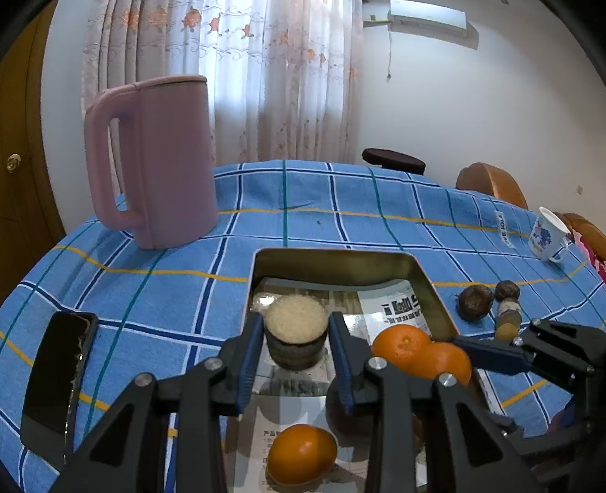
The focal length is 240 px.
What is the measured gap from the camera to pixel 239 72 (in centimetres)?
90.6

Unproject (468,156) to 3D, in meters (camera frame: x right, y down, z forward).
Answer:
(1.745, -0.973, 1.928)

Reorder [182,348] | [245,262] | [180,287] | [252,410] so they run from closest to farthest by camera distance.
[252,410]
[182,348]
[180,287]
[245,262]

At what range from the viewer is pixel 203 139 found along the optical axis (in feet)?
0.85

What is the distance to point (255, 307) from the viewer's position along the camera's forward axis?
0.648ft

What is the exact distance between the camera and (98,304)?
0.567 feet

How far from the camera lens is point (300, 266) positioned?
0.22 metres

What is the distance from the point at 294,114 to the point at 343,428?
1563 millimetres

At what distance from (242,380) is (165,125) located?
0.26m

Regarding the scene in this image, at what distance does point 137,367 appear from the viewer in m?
0.13

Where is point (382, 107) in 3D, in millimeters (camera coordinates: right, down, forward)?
(850, -1488, 2126)

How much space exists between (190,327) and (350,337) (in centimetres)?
14.2

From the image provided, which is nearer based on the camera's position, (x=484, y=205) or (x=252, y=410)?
(x=252, y=410)

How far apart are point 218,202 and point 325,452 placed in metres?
0.37

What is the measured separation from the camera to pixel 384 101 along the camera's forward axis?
2085 mm

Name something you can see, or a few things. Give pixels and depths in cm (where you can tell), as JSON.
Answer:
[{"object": "metal tray", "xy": [434, 296], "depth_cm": 17.2}, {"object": "halved dark fruit", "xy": [296, 331], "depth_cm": 10.9}, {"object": "white mug", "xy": [546, 235]}, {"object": "black phone", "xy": [57, 377]}, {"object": "pink jug", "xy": [154, 160], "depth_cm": 21.7}]

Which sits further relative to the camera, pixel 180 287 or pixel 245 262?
pixel 245 262

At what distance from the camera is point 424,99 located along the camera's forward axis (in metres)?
1.88
